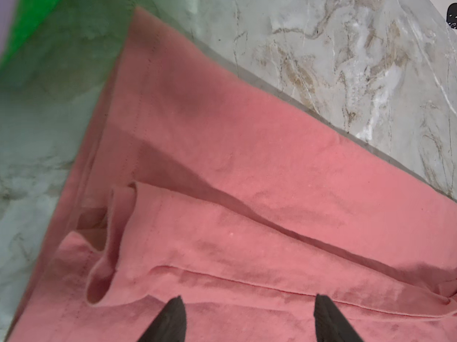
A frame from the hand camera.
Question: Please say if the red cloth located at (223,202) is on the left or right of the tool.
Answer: left

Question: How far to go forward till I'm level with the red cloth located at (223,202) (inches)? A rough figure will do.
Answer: 4

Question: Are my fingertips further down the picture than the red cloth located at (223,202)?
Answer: yes

